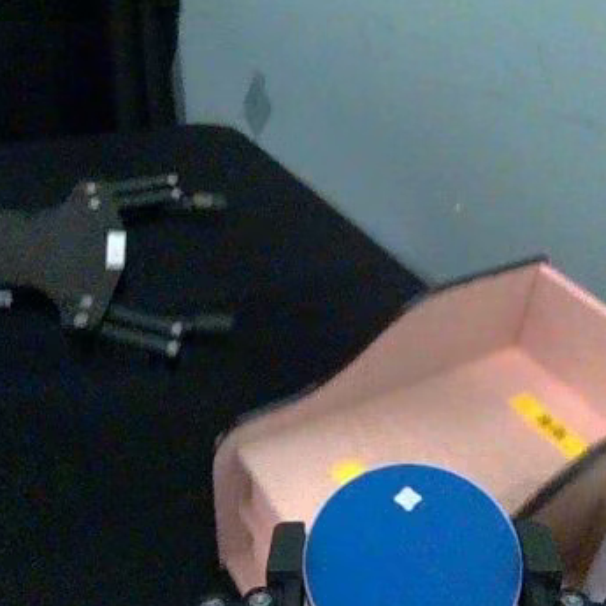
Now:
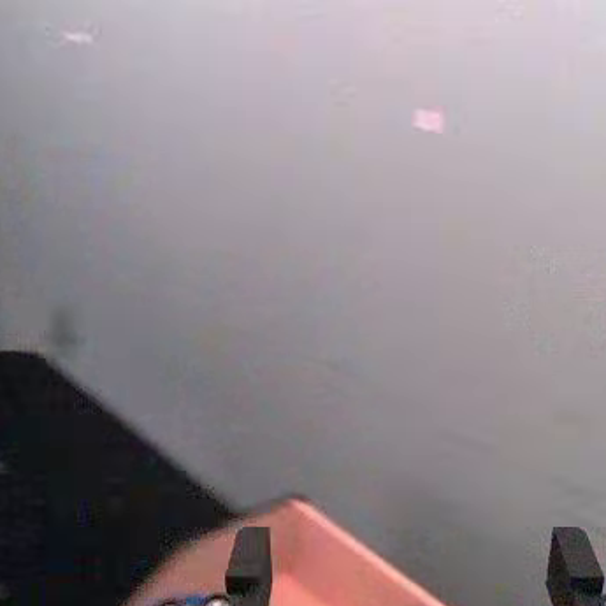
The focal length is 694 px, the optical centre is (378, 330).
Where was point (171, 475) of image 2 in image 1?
[370, 251]
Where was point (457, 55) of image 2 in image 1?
out of view
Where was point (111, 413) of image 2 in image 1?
[307, 188]
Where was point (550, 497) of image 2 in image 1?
out of view
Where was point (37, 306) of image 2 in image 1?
[231, 76]
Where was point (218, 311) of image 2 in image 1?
[436, 64]
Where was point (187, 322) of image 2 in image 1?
[397, 80]
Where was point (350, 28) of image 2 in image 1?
out of view
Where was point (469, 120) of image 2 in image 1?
out of view
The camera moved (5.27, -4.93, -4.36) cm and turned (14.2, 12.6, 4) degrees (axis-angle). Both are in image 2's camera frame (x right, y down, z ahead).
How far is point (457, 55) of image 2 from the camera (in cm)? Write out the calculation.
Match in image 1: out of view, so can't triangulate
Depth by eye ≈ 39.4 cm
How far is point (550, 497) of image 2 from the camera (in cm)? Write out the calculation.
Match in image 1: out of view, so can't triangulate
Depth by eye ≈ 40.7 cm
